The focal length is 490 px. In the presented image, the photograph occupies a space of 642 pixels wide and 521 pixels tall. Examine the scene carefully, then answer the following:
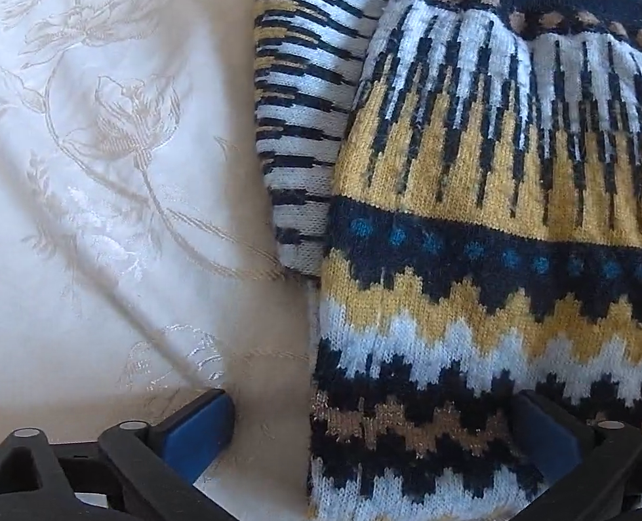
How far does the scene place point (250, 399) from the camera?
14.0 cm

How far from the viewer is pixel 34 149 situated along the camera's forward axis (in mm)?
168

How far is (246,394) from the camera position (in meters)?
0.141

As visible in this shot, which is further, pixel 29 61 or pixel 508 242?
pixel 29 61

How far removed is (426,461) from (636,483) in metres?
0.060

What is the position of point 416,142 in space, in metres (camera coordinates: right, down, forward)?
(0.029, -0.036, 0.145)

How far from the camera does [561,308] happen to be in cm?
12.9

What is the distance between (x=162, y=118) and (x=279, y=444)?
0.400 ft

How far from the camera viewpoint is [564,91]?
153 millimetres

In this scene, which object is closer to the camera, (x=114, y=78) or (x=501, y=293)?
(x=501, y=293)

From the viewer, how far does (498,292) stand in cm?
13.1

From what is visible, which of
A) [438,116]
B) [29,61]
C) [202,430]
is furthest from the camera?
[29,61]

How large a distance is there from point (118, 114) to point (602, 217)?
0.579 feet

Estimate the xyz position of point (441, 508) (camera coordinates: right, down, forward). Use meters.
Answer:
(0.031, 0.067, 0.117)

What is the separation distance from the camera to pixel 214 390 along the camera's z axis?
13.4cm

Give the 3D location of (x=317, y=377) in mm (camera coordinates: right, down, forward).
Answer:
(-1, 30, 126)

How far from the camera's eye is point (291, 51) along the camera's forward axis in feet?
0.532

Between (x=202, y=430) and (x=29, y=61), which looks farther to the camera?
(x=29, y=61)

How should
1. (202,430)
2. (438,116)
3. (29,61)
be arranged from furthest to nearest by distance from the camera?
(29,61) → (438,116) → (202,430)

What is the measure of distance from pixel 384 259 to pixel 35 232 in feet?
0.420

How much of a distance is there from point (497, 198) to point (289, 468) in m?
0.099

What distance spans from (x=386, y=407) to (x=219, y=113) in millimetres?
118

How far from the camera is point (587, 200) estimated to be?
0.444 feet
